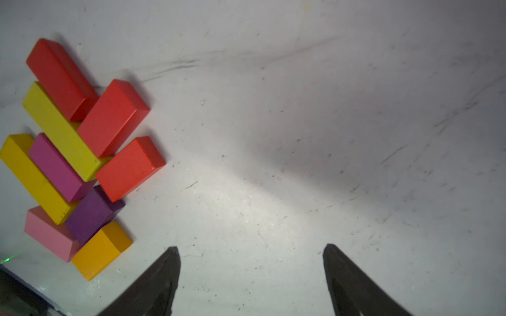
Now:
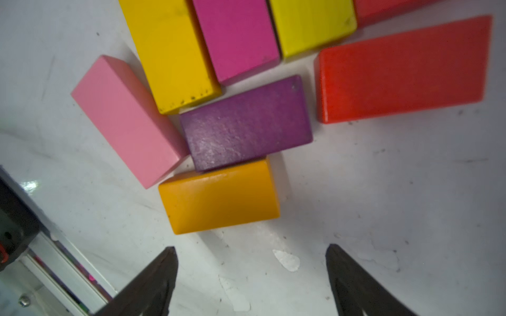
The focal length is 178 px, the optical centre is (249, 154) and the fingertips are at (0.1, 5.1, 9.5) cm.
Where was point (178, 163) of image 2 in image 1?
[73, 244]
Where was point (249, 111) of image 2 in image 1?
[84, 210]
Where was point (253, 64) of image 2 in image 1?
[76, 190]
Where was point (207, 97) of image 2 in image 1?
[69, 210]
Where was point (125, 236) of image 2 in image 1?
[81, 292]
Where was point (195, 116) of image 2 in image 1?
[69, 221]
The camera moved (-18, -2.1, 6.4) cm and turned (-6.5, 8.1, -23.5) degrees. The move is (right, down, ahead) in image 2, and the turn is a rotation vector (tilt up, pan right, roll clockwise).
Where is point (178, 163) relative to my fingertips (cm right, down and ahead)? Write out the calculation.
Same point in image 1: (73, 244)
Lens distortion: small
Without the rotation = (73, 244) rotated by (6.5, -8.1, 23.5) degrees = (-1, 141)
Disparity in x = -1 − 178 = -179 px
Pixels from centre = -1 − 249 = -250 px
Depth = (focal length × move right − pixels from centre × move ahead) ÷ disparity = (178 × (-18) − (-250) × 6.4) ÷ (-179) = (-3204 − (-1600)) ÷ (-179) = -1604 ÷ (-179) = 9.0 cm
Right of the camera = (x − centre x) × depth ÷ focal length = (178 − 249) × 9.0 ÷ 178 = -3.6 cm
Down from the camera = (y − centre y) × depth ÷ focal length = (163 − 154) × 9.0 ÷ 178 = 0.5 cm
Offset = (right, down, depth) − fingertips = (-3.6, 0.5, 9.0) − (0.1, 5.1, 9.5) = (-3.7, -4.6, -0.5) cm
Would the fingertips close on that exact spot? no
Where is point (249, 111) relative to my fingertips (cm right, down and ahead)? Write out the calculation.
Same point in image 1: (84, 210)
Lens distortion: small
Without the rotation = (84, 210) rotated by (6.5, -8.1, 23.5) degrees = (25, 110)
Disparity in x = 25 − 249 = -224 px
Pixels from centre = 25 − 249 = -224 px
Depth = (focal length × move right − pixels from centre × move ahead) ÷ disparity = (178 × (-18) − (-224) × 6.4) ÷ (-224) = (-3204 − (-1433.6)) ÷ (-224) = -1770.4 ÷ (-224) = 7.9 cm
Right of the camera = (x − centre x) × depth ÷ focal length = (249 − 249) × 7.9 ÷ 178 = 0.0 cm
Down from the camera = (y − centre y) × depth ÷ focal length = (111 − 154) × 7.9 ÷ 178 = -1.9 cm
Offset = (right, down, depth) − fingertips = (0.0, -1.9, 7.9) − (0.1, 5.1, 9.5) = (-0.1, -7.0, -1.6) cm
Would the fingertips close on that exact spot? no
